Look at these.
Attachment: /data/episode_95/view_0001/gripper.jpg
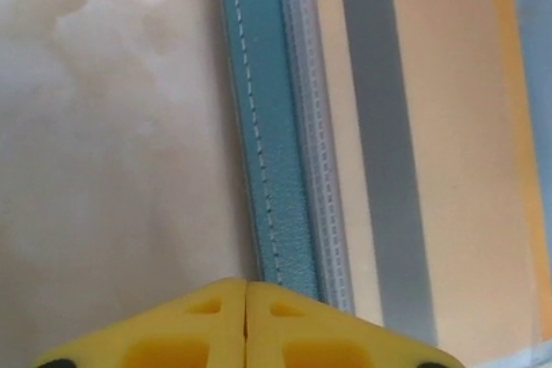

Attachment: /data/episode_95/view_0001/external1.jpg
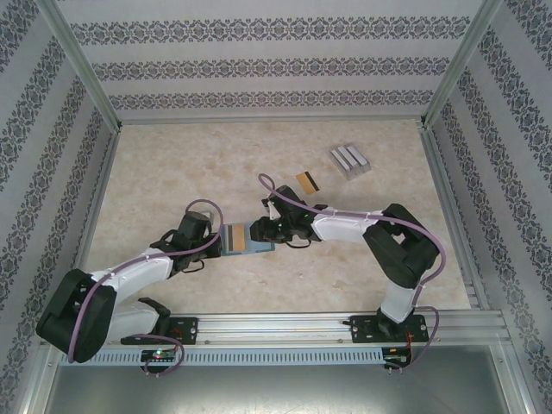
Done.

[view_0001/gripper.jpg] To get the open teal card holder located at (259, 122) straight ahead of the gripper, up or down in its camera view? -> Up.
